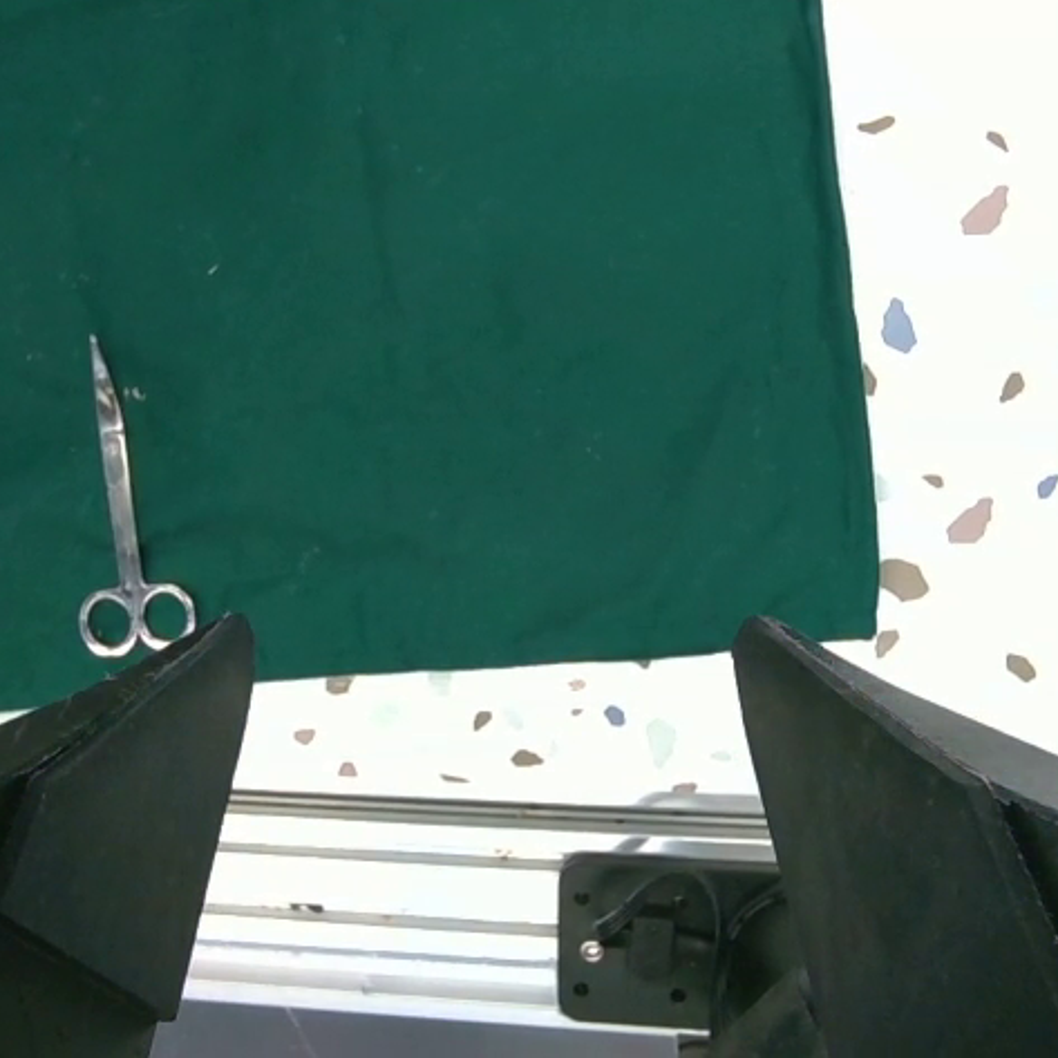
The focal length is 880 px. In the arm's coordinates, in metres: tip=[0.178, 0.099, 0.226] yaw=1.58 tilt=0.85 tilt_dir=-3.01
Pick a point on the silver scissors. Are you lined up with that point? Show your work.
Silver scissors: at (133, 593)
Where the gripper would land if lowered straight down: (569, 563)
Error right in the picture ≈ -0.188 m
Error up in the picture ≈ -0.014 m
Picture right, in the arm's axes = (cos(yaw), sin(yaw)) = (cos(1.58), sin(1.58)) = (-0.009, 1.000)
Picture up, in the arm's axes = (-sin(yaw), cos(yaw)) = (-1.000, -0.009)
Move = error right · picture right + error up · picture up = -0.188 · (-0.009, 1.000) + (-0.014) · (-1.000, -0.009) = (0.016, -0.188) m
New position = tip + move = (0.178, 0.099) + (0.016, -0.188) = (0.194, -0.089) m
Length of the move = √(0.016² + (-0.188)²) = 0.189 m
Lined up (within 0.02 m)? 0.189 ≥ 0.02, so no
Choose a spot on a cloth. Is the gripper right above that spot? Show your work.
Cloth: at (461, 280)
Where the gripper would land if lowered straight down: (569, 563)
Error right in the picture ≈ -0.043 m
Error up in the picture ≈ 0.114 m
Picture right, in the arm's axes = (cos(yaw), sin(yaw)) = (cos(1.58), sin(1.58)) = (-0.009, 1.000)
Picture up, in the arm's axes = (-sin(yaw), cos(yaw)) = (-1.000, -0.009)
Move = error right · picture right + error up · picture up = -0.043 · (-0.009, 1.000) + 0.114 · (-1.000, -0.009) = (-0.114, -0.044) m
New position = tip + move = (0.178, 0.099) + (-0.114, -0.044) = (0.064, 0.055) m
Length of the move = √((-0.114)² + (-0.044)²) = 0.122 m
Lined up (within 0.02 m)? 0.122 ≥ 0.02, so no
